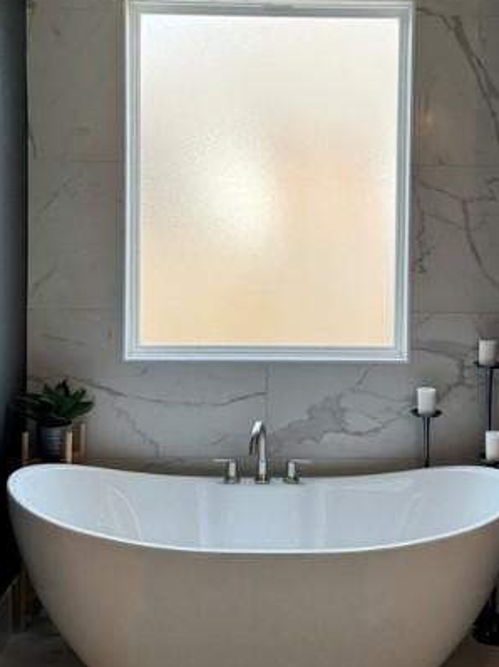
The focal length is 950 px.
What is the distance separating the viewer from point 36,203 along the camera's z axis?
339 centimetres

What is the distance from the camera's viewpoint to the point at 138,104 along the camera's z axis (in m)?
3.40

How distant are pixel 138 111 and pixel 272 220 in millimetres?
628

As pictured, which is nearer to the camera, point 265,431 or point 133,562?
point 133,562

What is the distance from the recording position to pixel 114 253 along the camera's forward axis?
341 cm

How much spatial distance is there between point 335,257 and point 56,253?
102cm

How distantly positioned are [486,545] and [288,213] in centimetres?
142

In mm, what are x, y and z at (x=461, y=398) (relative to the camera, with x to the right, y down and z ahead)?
(770, 232, 3445)

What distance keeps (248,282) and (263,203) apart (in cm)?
30

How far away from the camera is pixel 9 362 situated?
10.6 feet

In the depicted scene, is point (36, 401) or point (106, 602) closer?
point (106, 602)

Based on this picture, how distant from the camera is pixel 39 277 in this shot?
3.42 metres

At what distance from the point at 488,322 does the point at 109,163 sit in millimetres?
1484

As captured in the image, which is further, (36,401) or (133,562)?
(36,401)

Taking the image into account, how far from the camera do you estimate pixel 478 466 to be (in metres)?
3.20

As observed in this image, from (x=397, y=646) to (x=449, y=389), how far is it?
44.7 inches

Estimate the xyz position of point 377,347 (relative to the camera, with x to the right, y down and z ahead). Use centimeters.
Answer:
(47, 5, 350)

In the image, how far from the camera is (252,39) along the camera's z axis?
11.1 feet

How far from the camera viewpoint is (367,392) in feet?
11.3

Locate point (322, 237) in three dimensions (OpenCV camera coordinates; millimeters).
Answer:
(270, -357, 3478)

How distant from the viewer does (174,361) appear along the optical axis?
11.3 feet
